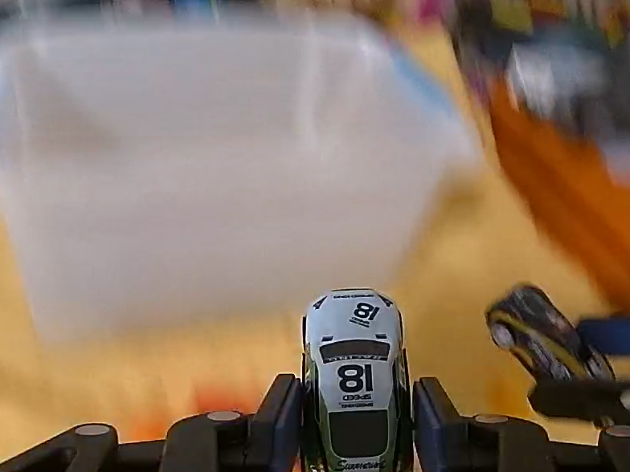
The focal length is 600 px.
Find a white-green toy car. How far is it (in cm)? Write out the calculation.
Location: (355, 396)
Edges: (306, 398), (409, 393)
Size in the image = √((409 - 306)² + (398 - 393)²) = 103 px
Real size ≈ 2.4 cm
Distance = focal length · real size / size in the image = 600 · 2.4 / 103 = 14.0 cm
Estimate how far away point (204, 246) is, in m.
0.315
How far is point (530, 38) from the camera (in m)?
0.615
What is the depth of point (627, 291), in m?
0.457
